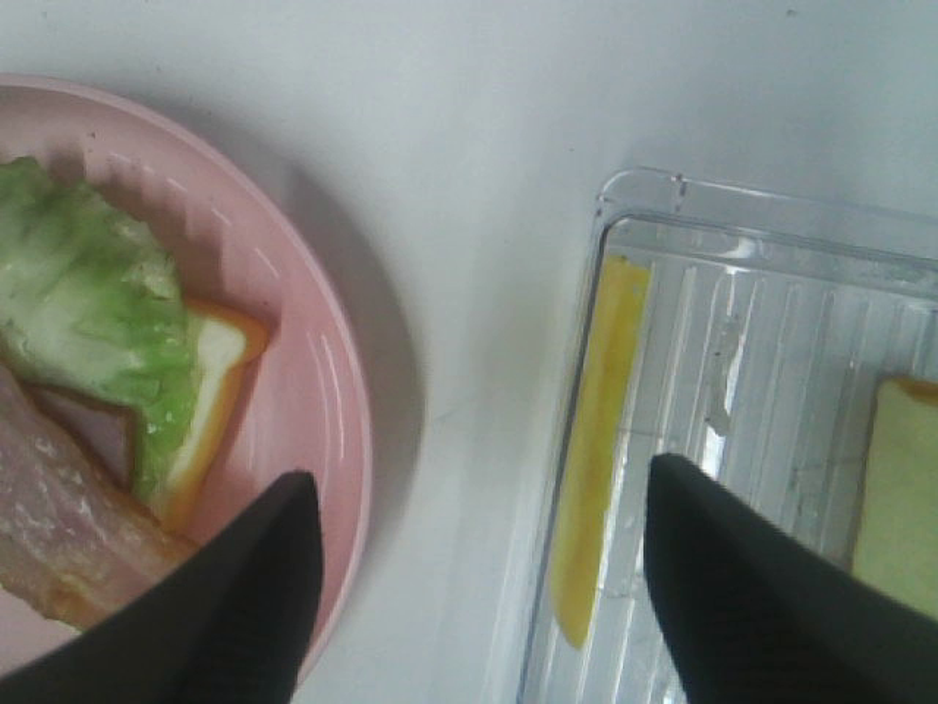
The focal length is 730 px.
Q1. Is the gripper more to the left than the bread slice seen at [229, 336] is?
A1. no

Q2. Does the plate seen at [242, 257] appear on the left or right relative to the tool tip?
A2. left

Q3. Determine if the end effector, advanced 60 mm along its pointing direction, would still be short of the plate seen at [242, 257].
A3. yes

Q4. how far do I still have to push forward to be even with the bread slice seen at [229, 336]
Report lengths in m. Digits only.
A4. 0.099

